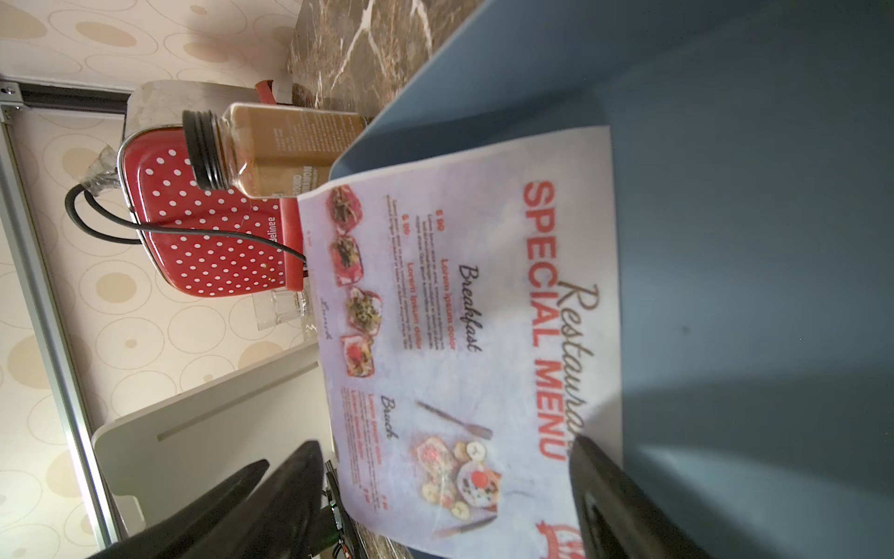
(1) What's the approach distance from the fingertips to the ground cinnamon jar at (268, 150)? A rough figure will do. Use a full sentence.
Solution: Measured along the approach axis, the fingertips are short of the ground cinnamon jar at (268, 150) by 13 cm.
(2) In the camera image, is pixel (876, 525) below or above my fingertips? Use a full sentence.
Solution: Pixel (876, 525) appears below the fingertips in the camera image.
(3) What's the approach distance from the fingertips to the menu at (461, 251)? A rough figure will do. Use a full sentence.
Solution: Measured along the approach axis, the fingertips are short of the menu at (461, 251) by 3 cm.
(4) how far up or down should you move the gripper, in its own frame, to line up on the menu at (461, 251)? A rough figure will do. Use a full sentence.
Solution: For the arm to point straight at the menu at (461, 251), its up/down shift in the gripper frame is 5 cm up.
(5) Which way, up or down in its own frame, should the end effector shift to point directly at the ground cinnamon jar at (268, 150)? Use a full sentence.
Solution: In gripper coordinates, the vertical direction toward the ground cinnamon jar at (268, 150) is up.
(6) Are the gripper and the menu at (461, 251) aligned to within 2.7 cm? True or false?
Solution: false
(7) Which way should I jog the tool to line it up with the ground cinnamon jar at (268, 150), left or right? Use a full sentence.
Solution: To center on the ground cinnamon jar at (268, 150), the arm must translate left.
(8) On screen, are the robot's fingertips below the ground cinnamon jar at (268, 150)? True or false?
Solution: True.
